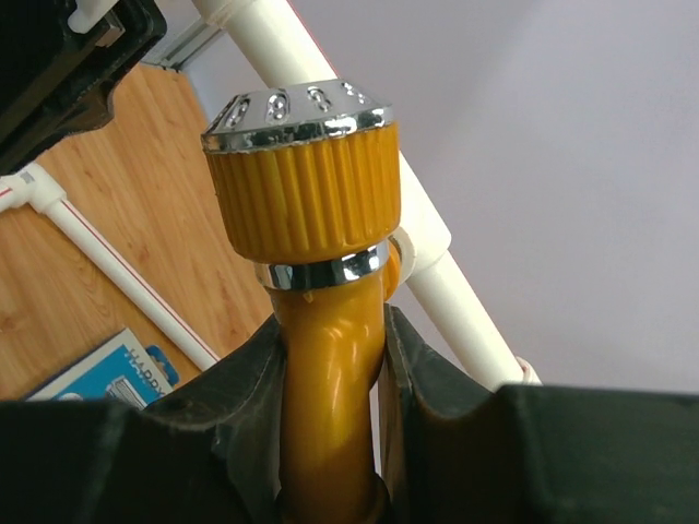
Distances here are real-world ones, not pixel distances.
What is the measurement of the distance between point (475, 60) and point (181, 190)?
0.444 m

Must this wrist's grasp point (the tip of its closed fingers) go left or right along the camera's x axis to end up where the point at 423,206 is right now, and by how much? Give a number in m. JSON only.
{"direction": "right", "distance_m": 0.041}

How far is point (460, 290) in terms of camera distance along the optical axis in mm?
214

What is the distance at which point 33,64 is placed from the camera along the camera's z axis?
0.134 metres

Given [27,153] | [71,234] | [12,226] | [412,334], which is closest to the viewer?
[412,334]

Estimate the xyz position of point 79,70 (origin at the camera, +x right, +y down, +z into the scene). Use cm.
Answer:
(-8.7, -6.2, 14.7)

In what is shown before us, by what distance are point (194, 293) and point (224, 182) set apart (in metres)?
0.545

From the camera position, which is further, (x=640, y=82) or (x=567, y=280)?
(x=567, y=280)

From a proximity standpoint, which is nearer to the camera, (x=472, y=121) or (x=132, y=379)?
(x=132, y=379)

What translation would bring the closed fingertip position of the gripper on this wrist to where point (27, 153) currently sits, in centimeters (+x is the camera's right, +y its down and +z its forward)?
(-11.8, -6.1, 3.3)

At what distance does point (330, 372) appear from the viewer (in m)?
0.103

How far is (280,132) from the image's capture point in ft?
0.288

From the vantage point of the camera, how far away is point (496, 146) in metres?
0.640

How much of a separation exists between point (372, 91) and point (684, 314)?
508mm

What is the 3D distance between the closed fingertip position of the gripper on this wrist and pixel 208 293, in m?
0.515

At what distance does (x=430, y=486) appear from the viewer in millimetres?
59

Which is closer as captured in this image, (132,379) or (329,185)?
(329,185)

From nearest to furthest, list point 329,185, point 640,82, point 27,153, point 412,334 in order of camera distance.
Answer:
1. point 329,185
2. point 412,334
3. point 27,153
4. point 640,82

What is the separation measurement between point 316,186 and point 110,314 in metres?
0.480

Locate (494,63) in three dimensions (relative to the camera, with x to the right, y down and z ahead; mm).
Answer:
(191, -263, 621)

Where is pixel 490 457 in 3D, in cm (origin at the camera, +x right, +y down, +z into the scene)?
(1.2, 1.7, 4.2)

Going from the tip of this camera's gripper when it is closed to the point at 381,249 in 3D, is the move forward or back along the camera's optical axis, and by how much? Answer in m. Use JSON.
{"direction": "back", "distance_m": 0.044}

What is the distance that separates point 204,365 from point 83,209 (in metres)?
0.227

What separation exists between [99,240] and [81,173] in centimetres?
9.5

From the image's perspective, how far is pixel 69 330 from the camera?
0.450 metres

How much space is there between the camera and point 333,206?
0.092 metres

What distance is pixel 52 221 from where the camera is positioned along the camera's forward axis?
1.537 ft
